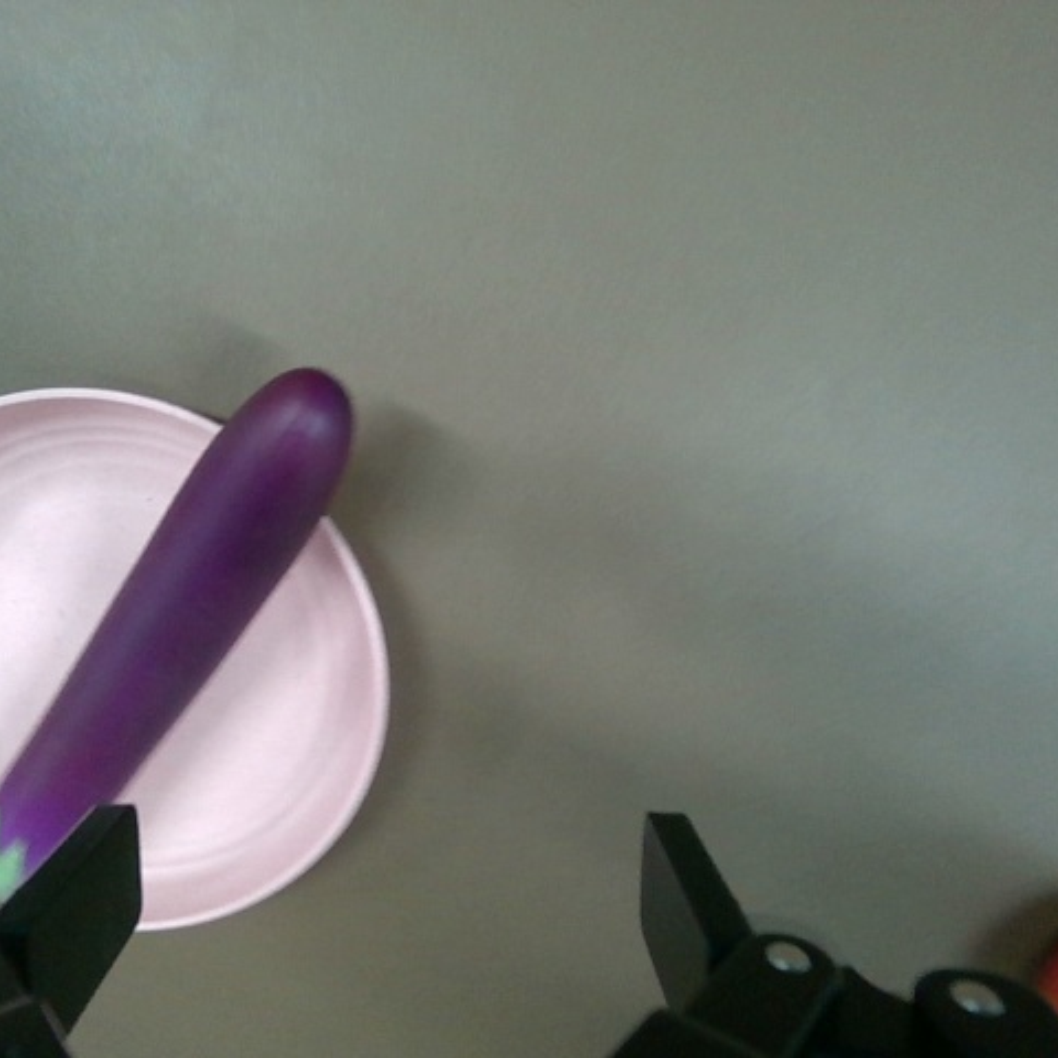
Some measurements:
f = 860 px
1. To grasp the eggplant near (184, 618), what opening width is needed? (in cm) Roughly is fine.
4 cm
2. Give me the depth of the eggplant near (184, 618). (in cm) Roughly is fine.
25 cm
